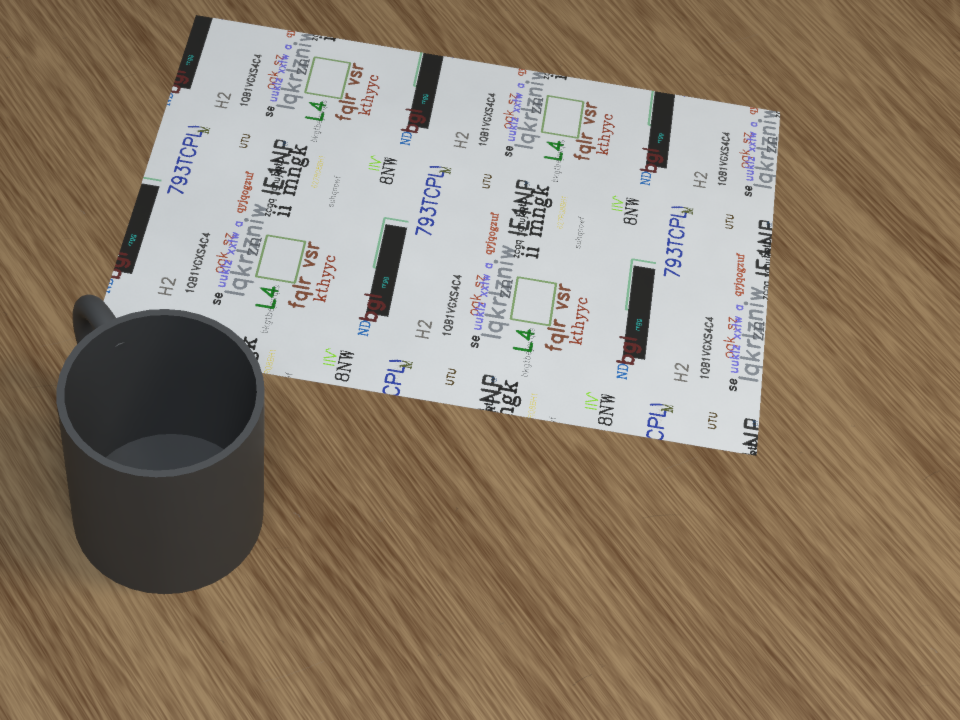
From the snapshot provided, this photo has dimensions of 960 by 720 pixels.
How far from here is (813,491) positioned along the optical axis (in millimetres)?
875

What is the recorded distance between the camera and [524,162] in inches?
38.29

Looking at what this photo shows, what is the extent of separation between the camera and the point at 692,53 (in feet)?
3.371

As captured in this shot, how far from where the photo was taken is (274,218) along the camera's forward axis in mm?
938

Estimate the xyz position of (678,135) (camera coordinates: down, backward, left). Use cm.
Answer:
(-11.1, -99.2, -9.8)

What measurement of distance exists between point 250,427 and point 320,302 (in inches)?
6.20

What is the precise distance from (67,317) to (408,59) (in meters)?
0.227

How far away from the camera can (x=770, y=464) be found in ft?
2.891

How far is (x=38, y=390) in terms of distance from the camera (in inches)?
34.22

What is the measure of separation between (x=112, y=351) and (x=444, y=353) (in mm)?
166

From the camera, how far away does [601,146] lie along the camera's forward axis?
98.3 cm

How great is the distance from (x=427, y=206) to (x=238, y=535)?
0.214m

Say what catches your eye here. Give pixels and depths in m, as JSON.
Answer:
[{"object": "mug", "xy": [162, 420], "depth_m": 0.848}]

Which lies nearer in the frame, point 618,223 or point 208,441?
point 208,441

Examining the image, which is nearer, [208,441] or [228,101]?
[208,441]

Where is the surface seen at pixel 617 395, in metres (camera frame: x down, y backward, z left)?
(0.016, -0.895, -0.061)

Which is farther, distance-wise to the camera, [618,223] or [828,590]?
[618,223]

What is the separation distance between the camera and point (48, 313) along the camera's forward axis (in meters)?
0.894
